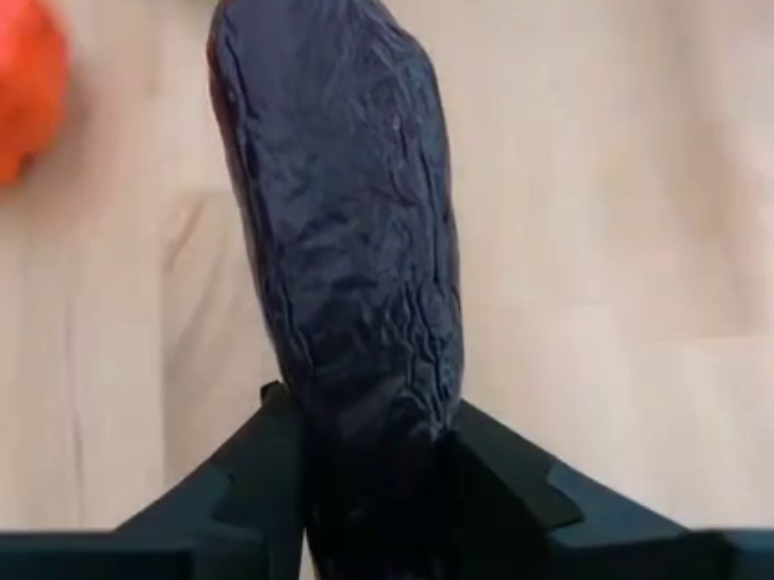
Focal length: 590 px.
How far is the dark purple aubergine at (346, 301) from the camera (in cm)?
8.7
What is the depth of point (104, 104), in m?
0.20
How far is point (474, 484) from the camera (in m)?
0.08
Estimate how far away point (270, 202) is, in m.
0.08
